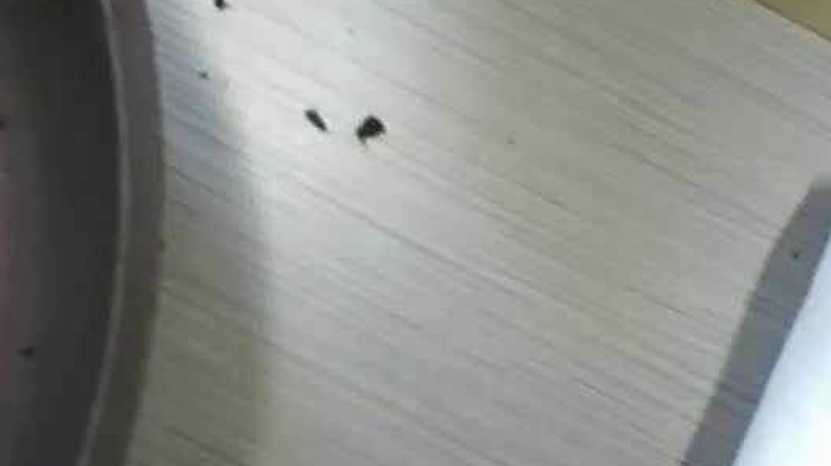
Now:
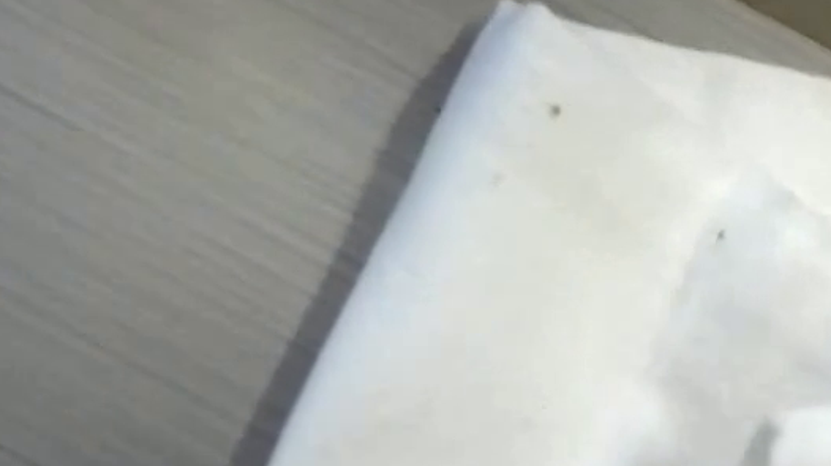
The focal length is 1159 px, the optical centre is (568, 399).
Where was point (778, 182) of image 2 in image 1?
out of view
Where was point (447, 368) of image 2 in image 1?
out of view
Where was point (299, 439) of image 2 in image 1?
out of view
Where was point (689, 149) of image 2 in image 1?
out of view
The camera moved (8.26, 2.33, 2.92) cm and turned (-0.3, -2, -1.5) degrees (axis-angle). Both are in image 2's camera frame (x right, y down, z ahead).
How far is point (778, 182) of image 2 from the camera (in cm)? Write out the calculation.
In image 1: out of view, so can't triangulate
Estimated depth ≈ 21.6 cm
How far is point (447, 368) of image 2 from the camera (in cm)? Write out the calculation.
In image 1: out of view, so can't triangulate
Estimated depth ≈ 21.0 cm
